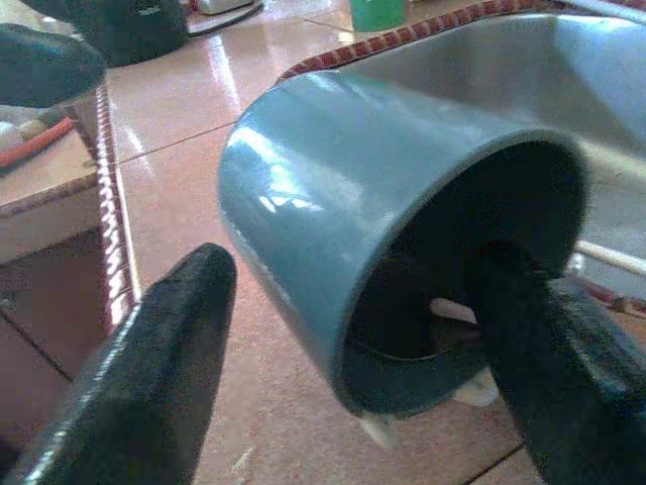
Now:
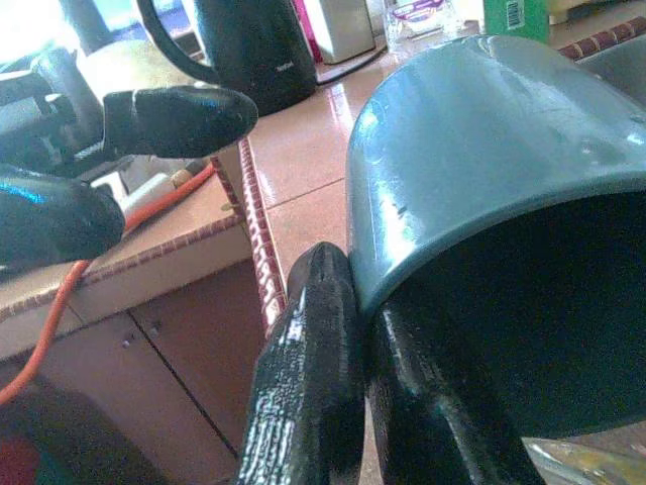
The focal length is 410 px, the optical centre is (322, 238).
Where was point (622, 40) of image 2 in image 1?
[460, 24]
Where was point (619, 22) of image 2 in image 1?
[462, 6]
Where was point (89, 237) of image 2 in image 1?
out of view
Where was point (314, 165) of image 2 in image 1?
[176, 119]
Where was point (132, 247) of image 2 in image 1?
out of view
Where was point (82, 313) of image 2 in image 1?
out of view
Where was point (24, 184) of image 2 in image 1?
out of view
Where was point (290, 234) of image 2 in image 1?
[142, 188]
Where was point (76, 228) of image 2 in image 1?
out of view
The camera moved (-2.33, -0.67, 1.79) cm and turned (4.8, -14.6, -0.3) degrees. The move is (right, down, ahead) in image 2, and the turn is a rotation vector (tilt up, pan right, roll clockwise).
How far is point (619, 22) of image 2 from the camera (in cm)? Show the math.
Same point in image 1: (462, 6)
Lens distortion: small
With the camera's turn undone = (462, 6) rotated by (-4.8, 14.6, 0.3) degrees = (584, 24)
Parallax in x = 584 - 619 = -35 px
Pixels from centre = 584 - 322 = 262 px
Depth = (focal length × move right - pixels from centre × move ahead) / parallax = (410 × (-2.33) - 262 × 1.79) / (-35) = (-955.3 - 468.98) / (-35) = -1424.28 / (-35) = 40.7 cm
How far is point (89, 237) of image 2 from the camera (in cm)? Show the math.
Same point in image 1: out of view, so can't triangulate
Depth by eye ≈ 10.6 cm
